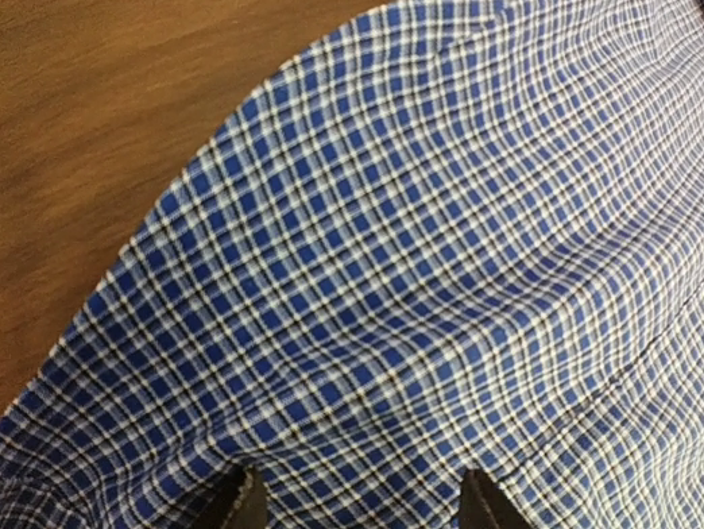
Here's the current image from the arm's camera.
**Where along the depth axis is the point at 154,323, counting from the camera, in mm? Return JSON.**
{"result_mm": 87}

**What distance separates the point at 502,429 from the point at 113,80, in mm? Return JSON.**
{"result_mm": 135}

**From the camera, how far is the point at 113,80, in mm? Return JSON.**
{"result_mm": 102}

